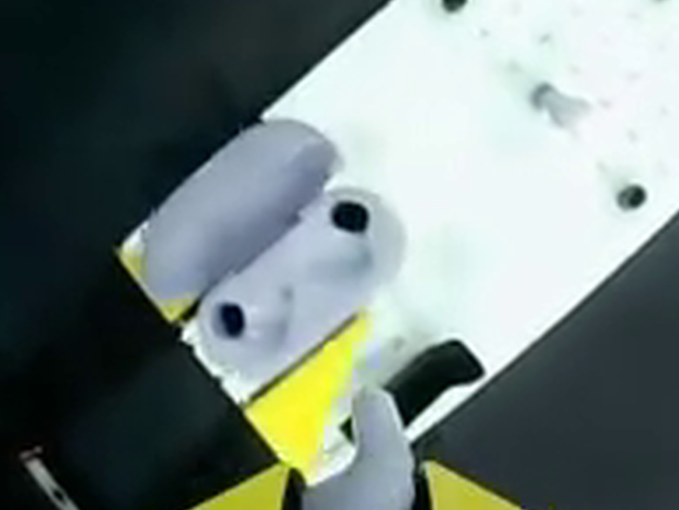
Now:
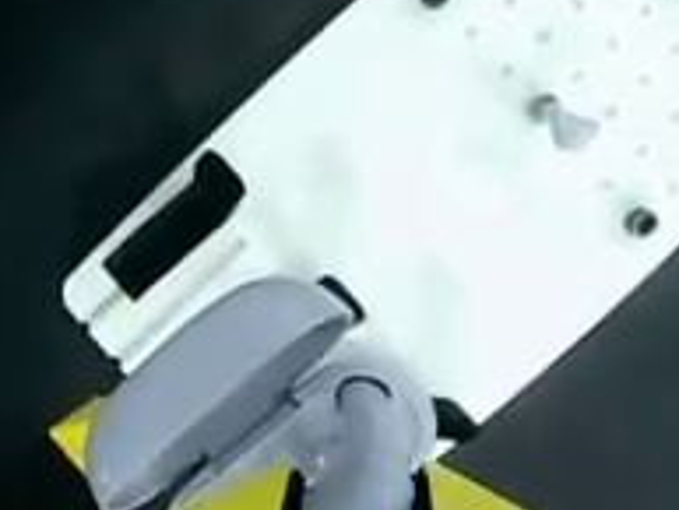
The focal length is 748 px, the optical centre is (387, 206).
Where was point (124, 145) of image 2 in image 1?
[182, 125]
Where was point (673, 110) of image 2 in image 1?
[660, 101]
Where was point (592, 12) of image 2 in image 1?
[588, 17]
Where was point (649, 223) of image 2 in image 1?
[639, 197]
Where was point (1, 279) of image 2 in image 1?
[64, 244]
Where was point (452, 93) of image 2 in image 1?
[466, 84]
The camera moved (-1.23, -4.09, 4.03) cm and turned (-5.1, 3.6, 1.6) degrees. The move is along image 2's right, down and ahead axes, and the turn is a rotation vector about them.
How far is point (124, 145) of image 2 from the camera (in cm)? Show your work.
In image 1: (182, 125)
Lens distortion: too large to triangulate
Depth by eye ~ 29.8 cm
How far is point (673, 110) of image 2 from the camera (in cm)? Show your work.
In image 1: (660, 101)
Lens distortion: too large to triangulate
Depth by eye ~ 28.4 cm
